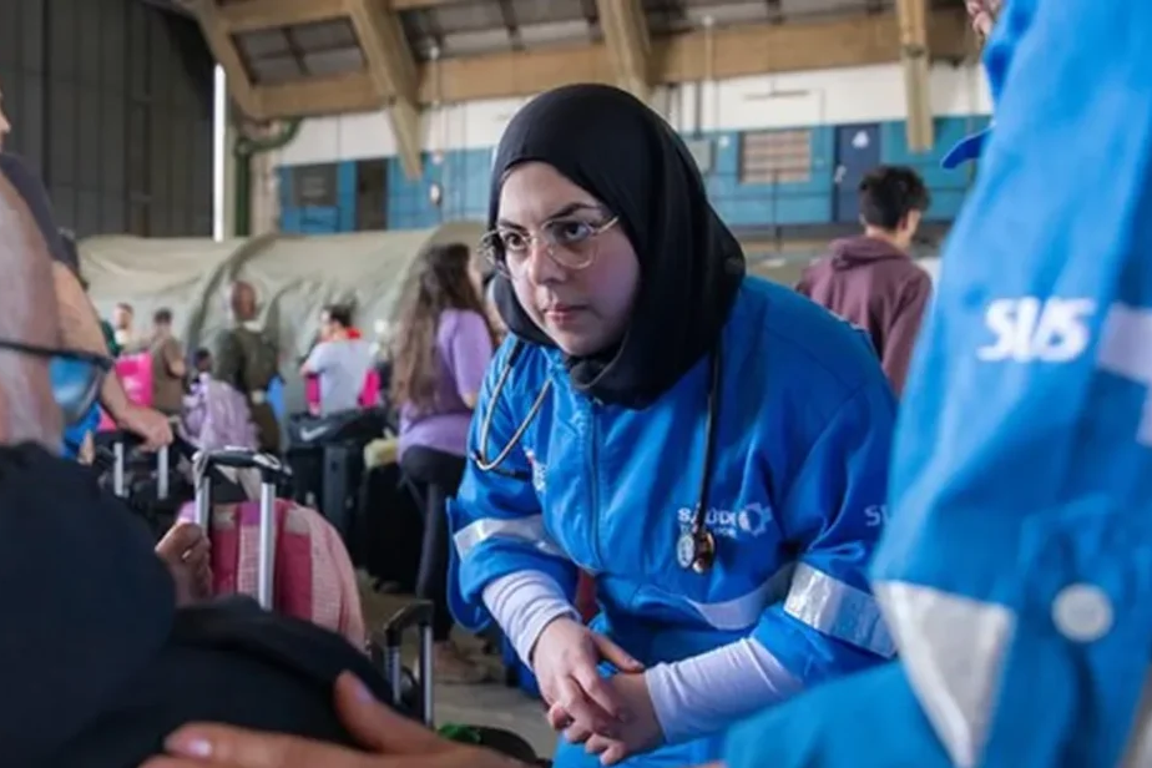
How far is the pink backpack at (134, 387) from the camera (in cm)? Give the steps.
Endpoints: (135, 352), (115, 429)
Physical size ≈ 40.6 cm
Size in the image = sqrt((135 - 115)^2 + (429 - 352)^2) = 80 px
Focal length ≈ 1350 px
Depth = focal length * physical size / size in the image = 1350 * 40.6 / 80 = 685.1 cm
